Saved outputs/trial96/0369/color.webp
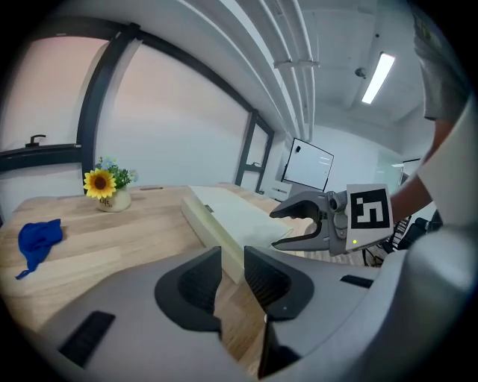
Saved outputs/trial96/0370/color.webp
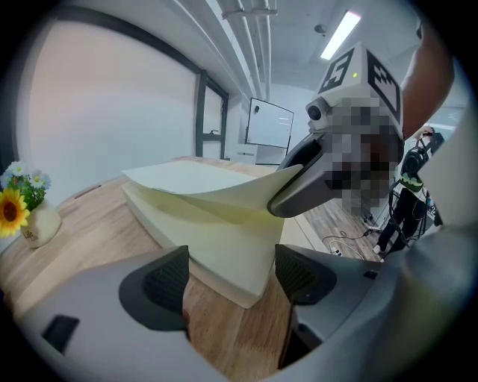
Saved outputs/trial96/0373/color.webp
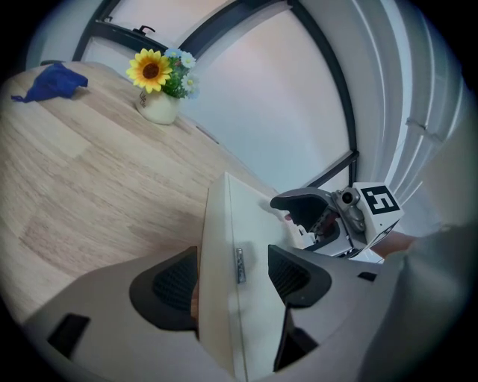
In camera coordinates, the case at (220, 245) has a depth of 111mm.
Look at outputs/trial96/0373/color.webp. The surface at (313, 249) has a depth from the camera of 110mm.
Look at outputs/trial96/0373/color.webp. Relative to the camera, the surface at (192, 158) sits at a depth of 262mm.
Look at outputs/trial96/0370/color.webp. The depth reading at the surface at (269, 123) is 2049mm.
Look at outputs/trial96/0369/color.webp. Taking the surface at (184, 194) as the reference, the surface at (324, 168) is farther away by 1617mm.
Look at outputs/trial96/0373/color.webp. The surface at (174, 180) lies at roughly 180mm from the camera.
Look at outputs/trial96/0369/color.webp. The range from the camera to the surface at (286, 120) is 1831mm.
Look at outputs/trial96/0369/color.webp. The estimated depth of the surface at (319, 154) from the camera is 2080mm.
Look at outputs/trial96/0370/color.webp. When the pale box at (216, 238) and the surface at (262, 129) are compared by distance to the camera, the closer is the pale box at (216, 238).
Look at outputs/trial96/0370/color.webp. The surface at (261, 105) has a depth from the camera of 1808mm.
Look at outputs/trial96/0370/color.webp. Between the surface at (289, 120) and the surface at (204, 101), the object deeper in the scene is the surface at (289, 120).
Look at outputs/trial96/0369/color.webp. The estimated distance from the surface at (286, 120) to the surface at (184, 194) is 2256mm.
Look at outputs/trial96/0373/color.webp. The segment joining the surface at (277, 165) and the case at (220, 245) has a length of 1070mm.
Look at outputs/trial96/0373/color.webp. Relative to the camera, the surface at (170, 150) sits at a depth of 215mm.
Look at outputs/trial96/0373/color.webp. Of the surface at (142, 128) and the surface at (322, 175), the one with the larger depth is the surface at (322, 175).
